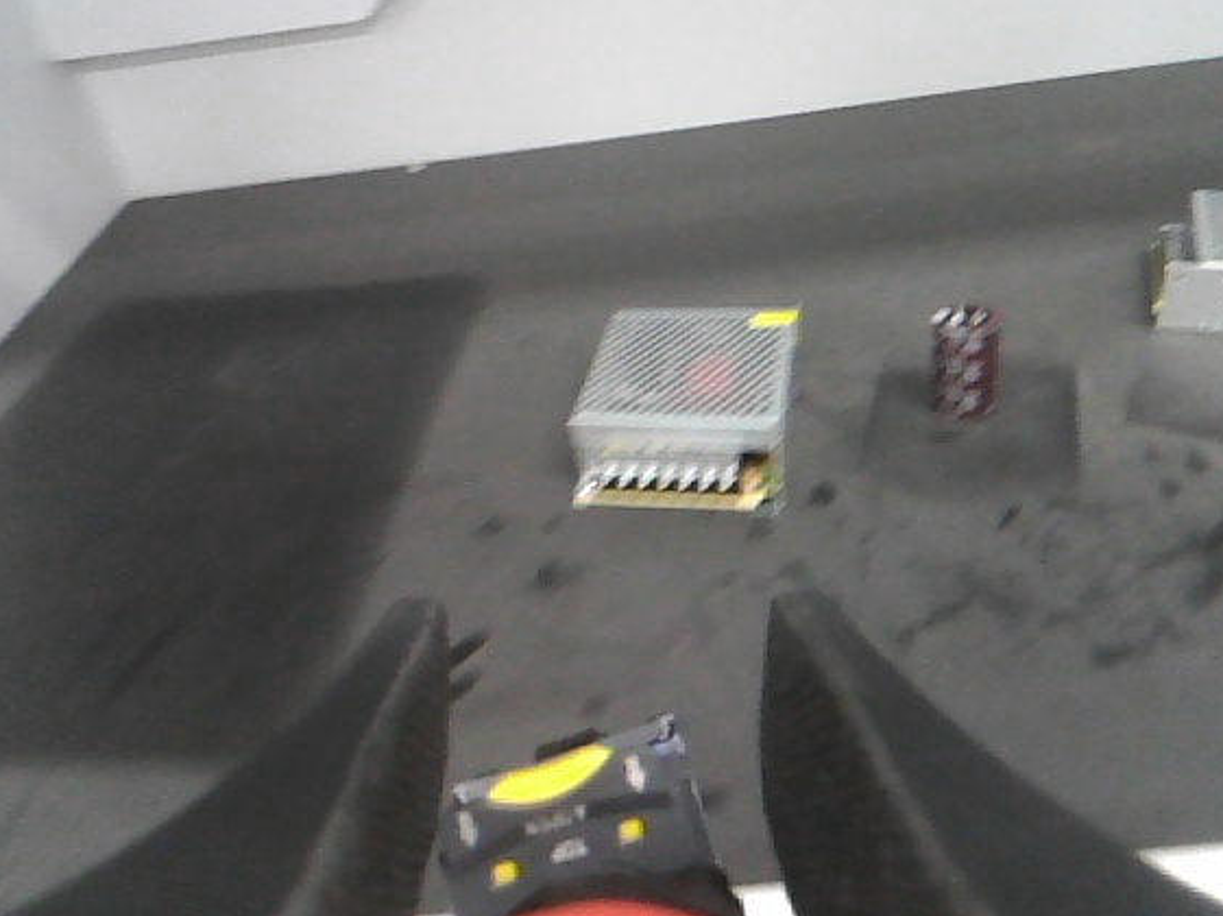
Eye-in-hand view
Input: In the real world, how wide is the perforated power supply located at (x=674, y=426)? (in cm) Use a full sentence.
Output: For the perforated power supply located at (x=674, y=426), the width is 9.9cm.
